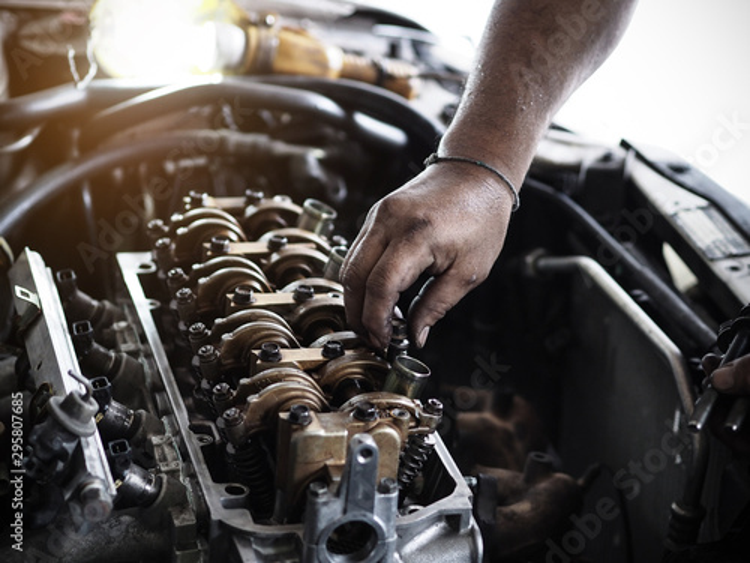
[INFO] distance the black beaded bracelet at (x=479, y=164) to the valve spring at (x=255, y=476): 0.24 metres
[INFO] depth reading for the valve spring at (x=255, y=476): 0.72 metres
[INFO] the black beaded bracelet depth estimate: 0.80 metres
[INFO] length estimate for the black beaded bracelet: 0.06 metres
[INFO] the valve spring at (x=255, y=476) long side: 0.04 metres
